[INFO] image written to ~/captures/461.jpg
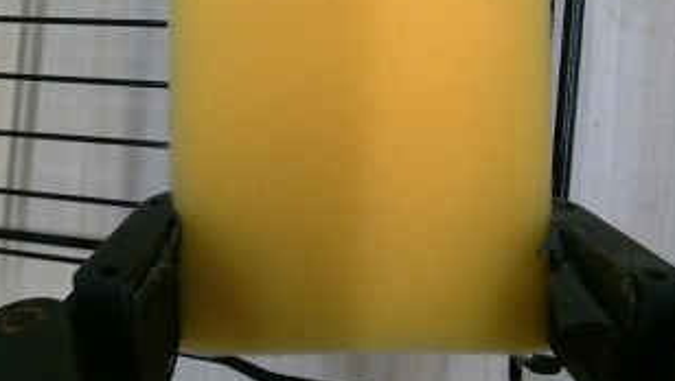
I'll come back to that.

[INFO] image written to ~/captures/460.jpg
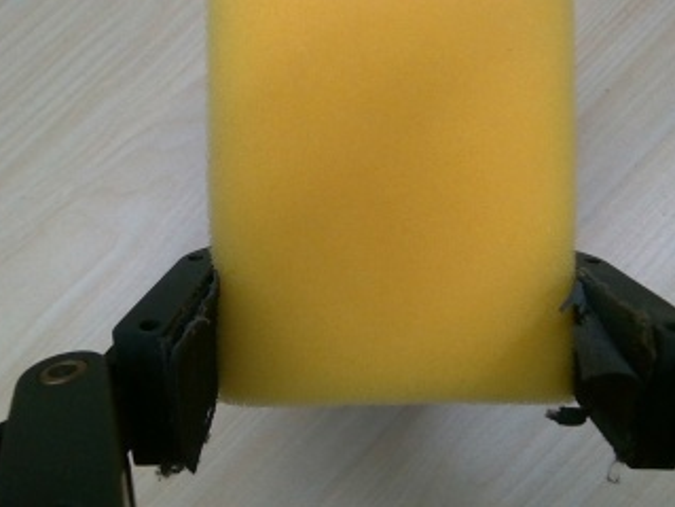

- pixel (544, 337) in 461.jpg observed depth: 8.7 cm
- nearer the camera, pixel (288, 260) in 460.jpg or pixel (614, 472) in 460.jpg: pixel (288, 260) in 460.jpg
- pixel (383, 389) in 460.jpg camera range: 8.4 cm
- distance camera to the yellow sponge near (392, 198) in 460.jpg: 8.3 cm
